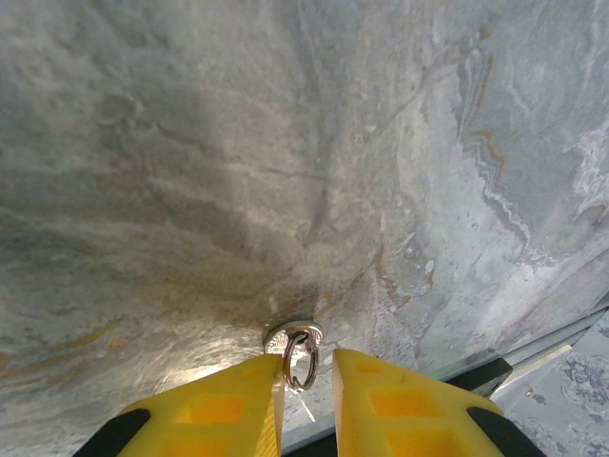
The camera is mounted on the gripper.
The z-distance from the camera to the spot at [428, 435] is 59 mm.
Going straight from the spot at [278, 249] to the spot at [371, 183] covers 23 mm.
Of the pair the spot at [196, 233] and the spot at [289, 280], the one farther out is the spot at [289, 280].
